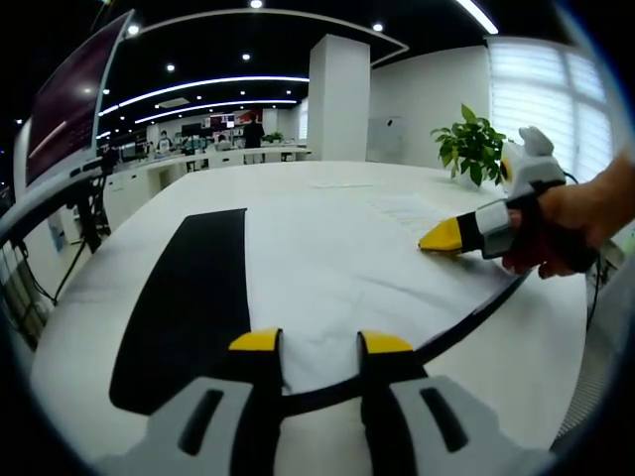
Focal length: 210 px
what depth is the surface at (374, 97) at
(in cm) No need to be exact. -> 331 cm
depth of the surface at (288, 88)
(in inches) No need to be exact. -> 210 in
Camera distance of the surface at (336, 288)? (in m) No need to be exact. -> 0.16 m
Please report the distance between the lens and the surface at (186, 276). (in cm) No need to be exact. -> 17 cm
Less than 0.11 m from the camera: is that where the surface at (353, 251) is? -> No
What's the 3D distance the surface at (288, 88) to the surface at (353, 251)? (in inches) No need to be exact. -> 277 in
